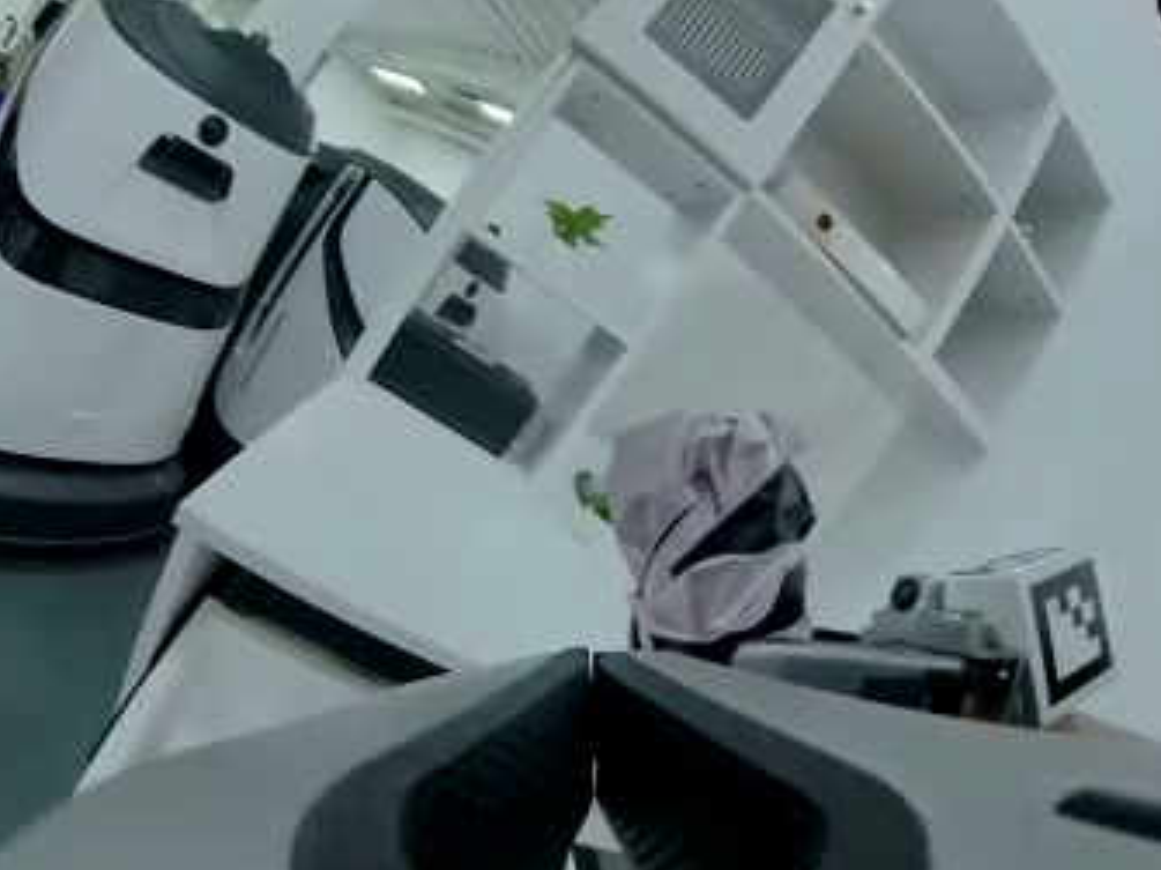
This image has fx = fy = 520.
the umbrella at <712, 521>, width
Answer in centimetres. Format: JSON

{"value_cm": 8.4}

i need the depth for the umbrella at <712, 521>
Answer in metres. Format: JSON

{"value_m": 0.198}

